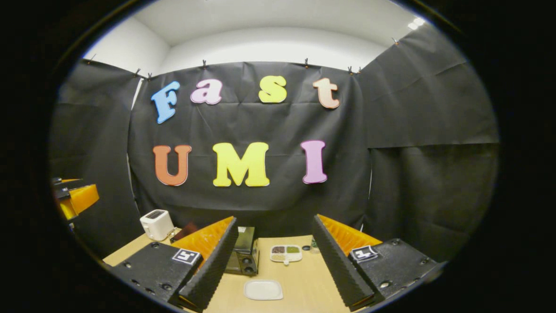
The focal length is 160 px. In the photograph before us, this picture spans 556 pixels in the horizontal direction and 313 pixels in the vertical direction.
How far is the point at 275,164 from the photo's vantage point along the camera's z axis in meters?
0.908

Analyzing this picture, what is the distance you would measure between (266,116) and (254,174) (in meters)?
0.407

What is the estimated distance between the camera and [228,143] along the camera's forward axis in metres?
0.874

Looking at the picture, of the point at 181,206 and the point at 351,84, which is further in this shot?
the point at 351,84

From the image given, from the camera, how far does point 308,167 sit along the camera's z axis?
0.923 metres

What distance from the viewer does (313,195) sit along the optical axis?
933 mm

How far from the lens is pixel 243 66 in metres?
0.878

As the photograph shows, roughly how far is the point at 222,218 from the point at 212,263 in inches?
36.21

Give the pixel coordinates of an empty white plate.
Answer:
(263, 289)

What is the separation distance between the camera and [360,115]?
3.190 feet

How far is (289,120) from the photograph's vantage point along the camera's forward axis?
919mm

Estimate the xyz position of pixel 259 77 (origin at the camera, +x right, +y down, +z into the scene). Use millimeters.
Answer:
(-123, -613, 897)

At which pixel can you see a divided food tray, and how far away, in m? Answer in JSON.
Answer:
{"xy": [286, 253], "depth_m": 0.635}

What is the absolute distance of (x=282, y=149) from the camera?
91.4cm

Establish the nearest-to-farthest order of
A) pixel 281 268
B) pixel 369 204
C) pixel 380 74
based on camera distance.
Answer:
pixel 281 268 → pixel 380 74 → pixel 369 204

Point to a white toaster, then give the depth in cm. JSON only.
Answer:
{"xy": [157, 223], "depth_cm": 55.9}

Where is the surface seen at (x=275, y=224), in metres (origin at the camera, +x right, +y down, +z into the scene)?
(-0.014, 0.503, 0.895)

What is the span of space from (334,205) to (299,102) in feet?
2.730

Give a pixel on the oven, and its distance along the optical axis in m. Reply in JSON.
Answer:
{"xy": [243, 255], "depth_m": 0.429}

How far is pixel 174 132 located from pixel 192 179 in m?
0.364
